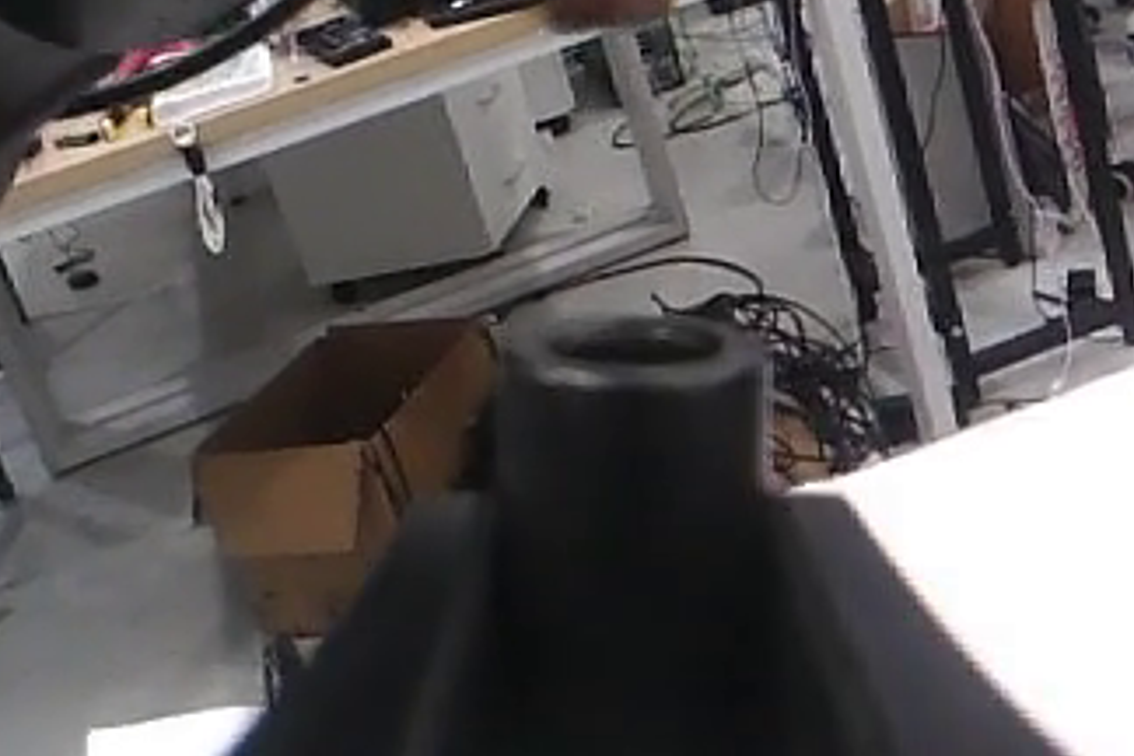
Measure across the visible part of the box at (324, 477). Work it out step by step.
Real span ≈ 42.7 cm
Edges: (234, 568), (479, 323)
Span in pixels = √((479 - 234)² + (568 - 323)²) = 346 px
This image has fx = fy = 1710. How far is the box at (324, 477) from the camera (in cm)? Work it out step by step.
Depth = focal length · real span / span in pixels = 1710 · 42.7 / 346 = 211.0 cm
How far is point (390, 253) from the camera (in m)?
3.097
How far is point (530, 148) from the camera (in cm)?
340.0
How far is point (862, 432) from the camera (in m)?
2.080
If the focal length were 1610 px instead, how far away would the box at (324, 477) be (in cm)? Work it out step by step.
Depth = focal length · real span / span in pixels = 1610 · 42.7 / 346 = 198.7 cm
